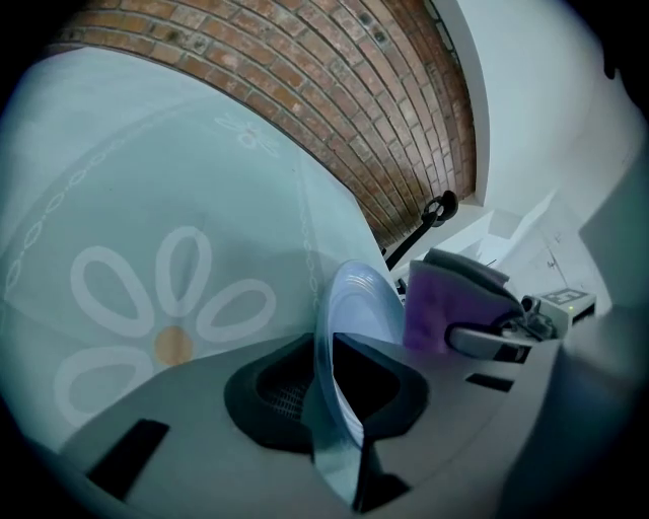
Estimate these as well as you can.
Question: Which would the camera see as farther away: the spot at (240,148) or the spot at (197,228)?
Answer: the spot at (240,148)

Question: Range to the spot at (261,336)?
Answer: around 103 mm

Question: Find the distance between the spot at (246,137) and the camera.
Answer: around 222 mm

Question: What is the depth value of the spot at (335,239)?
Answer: around 274 mm

